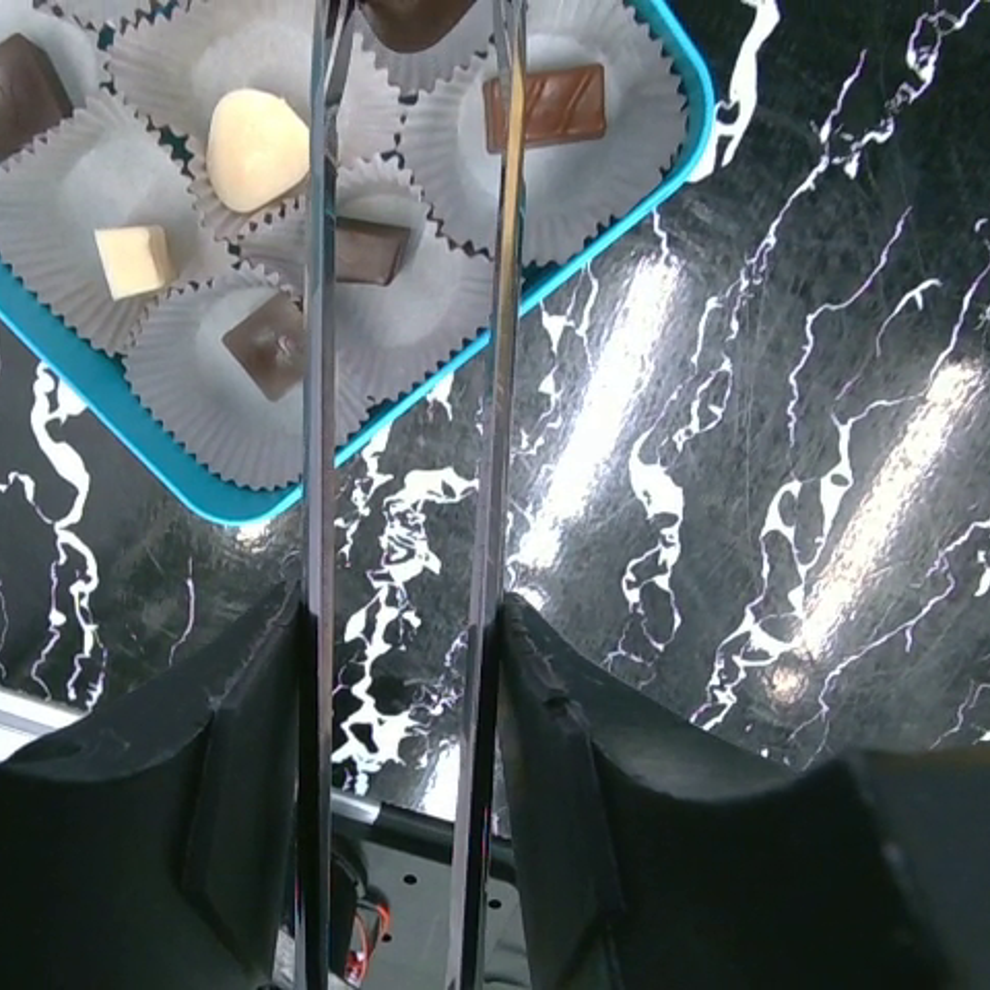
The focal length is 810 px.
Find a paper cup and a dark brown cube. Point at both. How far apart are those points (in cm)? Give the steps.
Paper cup: at (102, 174), depth: about 23.6 cm
Dark brown cube: at (13, 93), depth: about 23.3 cm
Difference in the image plane: about 3.4 cm
Depth difference = 23.6 - 23.3 = 0.3 cm
Distance = sqrt(difference in the image plane^2 + depth difference^2) = sqrt(3.4^2 + 0.3^2) = 3.4 cm
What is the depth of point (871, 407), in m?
0.273
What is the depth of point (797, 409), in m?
0.275
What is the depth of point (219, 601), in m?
0.324
